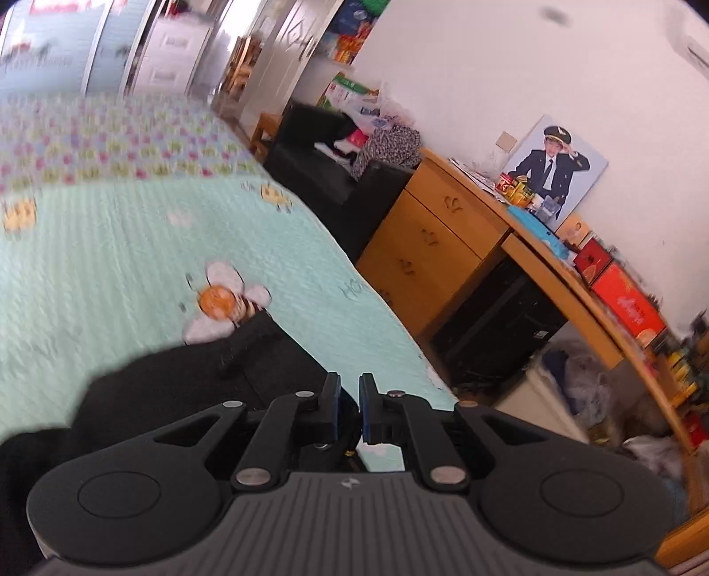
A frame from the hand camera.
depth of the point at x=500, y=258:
1.14 meters
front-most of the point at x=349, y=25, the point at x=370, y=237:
the point at x=370, y=237
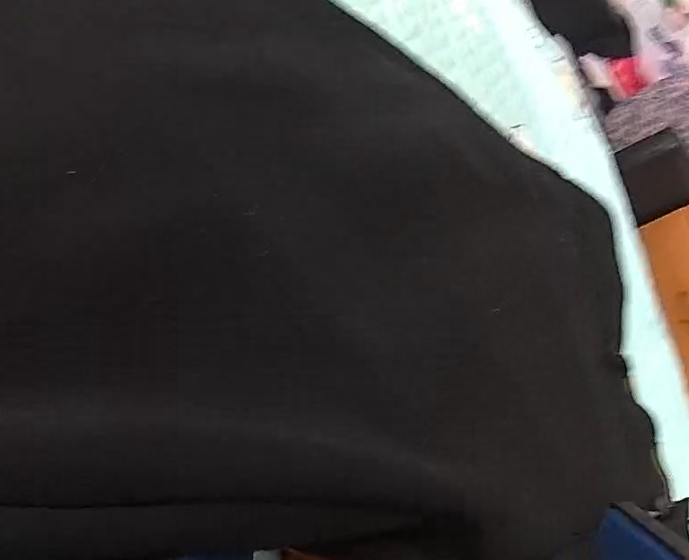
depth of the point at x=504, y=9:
0.71 meters
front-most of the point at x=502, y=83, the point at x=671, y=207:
the point at x=502, y=83
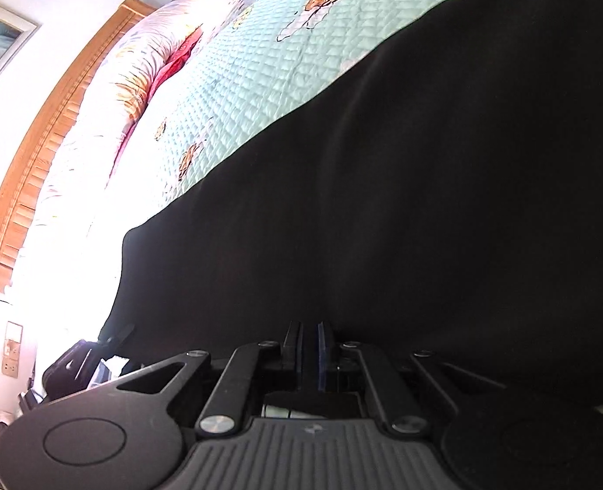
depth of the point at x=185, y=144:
0.50 meters
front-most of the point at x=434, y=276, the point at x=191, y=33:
the point at x=434, y=276
